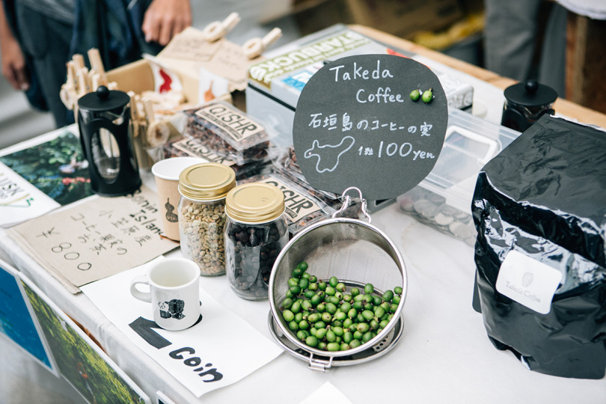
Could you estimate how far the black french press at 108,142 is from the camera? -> 120.6 cm
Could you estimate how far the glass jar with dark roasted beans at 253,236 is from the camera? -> 98.6 cm
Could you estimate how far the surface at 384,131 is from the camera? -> 104.1 cm
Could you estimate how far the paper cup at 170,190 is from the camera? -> 108.5 cm
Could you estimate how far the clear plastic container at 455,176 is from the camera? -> 113.3 cm
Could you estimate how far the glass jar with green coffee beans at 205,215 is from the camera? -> 102.8 cm
